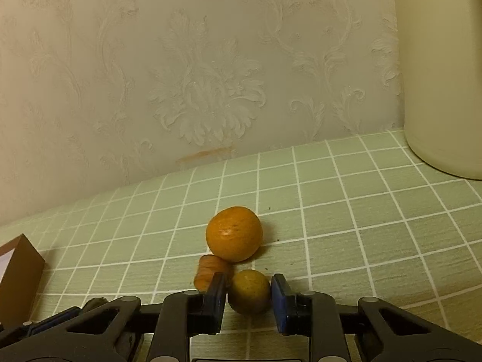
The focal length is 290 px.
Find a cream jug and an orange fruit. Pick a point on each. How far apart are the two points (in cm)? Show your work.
Cream jug: at (463, 116), depth ≈ 16.2 cm
Orange fruit: at (235, 231), depth ≈ 18.0 cm
Gap in the image plane ≈ 19.0 cm
Depth gap = 18.0 - 16.2 = 1.8 cm
Distance = √(gap in the image plane² + depth gap²) = √(19.0² + 1.8²) = 19.1 cm
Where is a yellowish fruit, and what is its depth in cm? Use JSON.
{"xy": [250, 286], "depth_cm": 13.4}
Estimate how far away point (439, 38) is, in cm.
14.1
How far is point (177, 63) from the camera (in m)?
0.278
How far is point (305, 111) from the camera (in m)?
0.307
